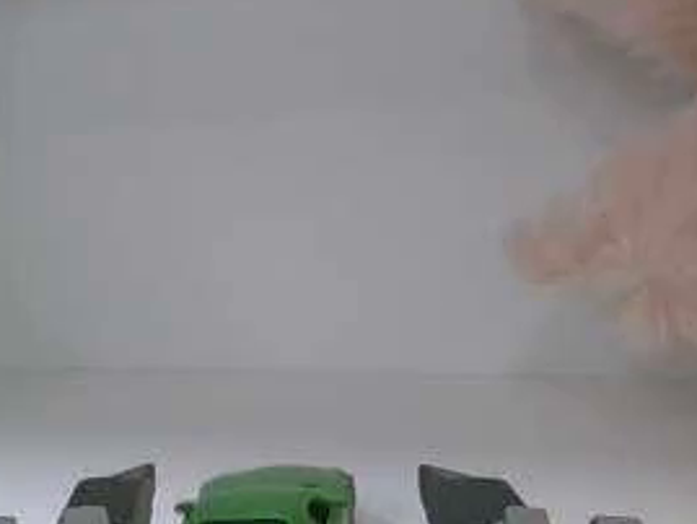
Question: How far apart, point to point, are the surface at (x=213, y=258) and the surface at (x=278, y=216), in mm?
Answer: 36 mm

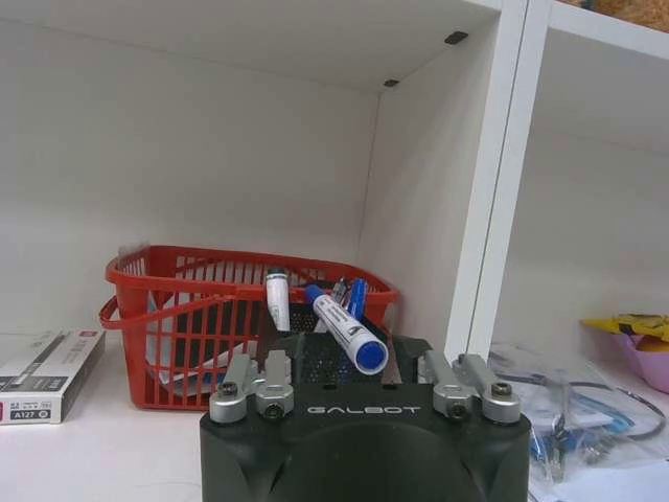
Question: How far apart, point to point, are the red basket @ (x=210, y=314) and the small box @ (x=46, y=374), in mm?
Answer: 143 mm

